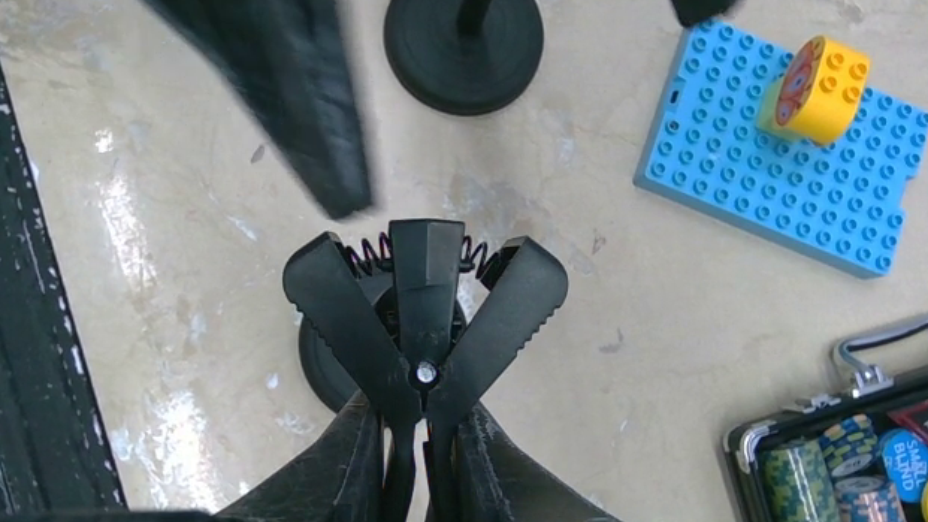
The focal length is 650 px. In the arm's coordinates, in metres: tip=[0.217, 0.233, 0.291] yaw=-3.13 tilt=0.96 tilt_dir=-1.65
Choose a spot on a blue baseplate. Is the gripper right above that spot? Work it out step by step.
Blue baseplate: at (806, 195)
Going straight down, the gripper lands at: (416, 439)
Error right in the picture: about 0.303 m
Error up in the picture: about 0.158 m
Picture right, in the arm's axes = (cos(yaw), sin(yaw)) = (cos(-3.13), sin(-3.13)) = (-1.000, -0.012)
Picture up, in the arm's axes = (-sin(yaw), cos(yaw)) = (0.012, -1.000)
Move = error right * picture right + error up * picture up = 0.303 * (-1.000, -0.012) + 0.158 * (0.012, -1.000) = (-0.301, -0.162) m
Target = tip + move = (0.217, 0.233) + (-0.301, -0.162) = (-0.084, 0.071) m
Distance to move = sqrt((-0.301)^2 + (-0.162)^2) = 0.342 m
Lined up (within 0.02 m)? 0.342 >= 0.02, so no
